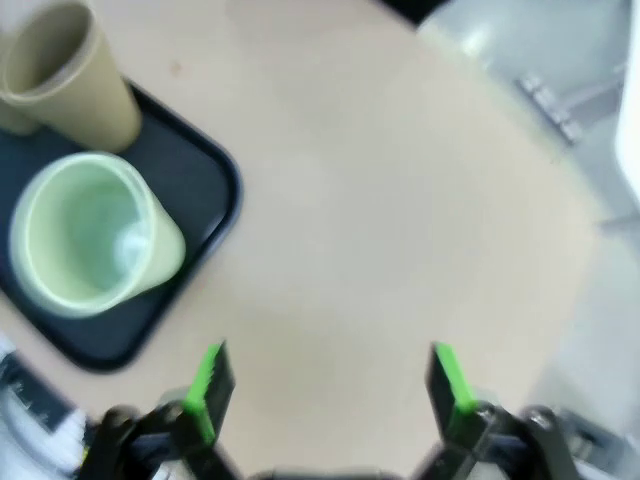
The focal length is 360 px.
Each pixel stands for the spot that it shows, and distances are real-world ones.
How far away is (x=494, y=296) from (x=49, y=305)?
1.623 ft

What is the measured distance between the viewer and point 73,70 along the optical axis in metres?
0.17

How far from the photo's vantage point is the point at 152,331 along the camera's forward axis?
0.31 metres

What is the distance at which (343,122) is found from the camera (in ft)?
1.21

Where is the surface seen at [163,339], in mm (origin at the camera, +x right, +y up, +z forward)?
(-153, -85, 320)

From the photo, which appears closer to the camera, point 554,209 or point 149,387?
point 149,387

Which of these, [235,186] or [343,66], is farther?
[343,66]

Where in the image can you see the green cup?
[91,241]

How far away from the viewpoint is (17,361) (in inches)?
15.05

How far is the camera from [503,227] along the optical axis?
407mm

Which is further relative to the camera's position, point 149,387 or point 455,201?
point 455,201

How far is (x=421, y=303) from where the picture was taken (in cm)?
37.8

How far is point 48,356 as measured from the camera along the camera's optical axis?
0.29 m

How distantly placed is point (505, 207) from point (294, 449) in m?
0.37

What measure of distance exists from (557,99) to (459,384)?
1957 mm

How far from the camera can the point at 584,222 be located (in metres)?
0.45

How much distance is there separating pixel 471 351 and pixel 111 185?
39.8 cm

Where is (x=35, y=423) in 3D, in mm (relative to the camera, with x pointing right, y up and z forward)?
(-446, -267, 387)
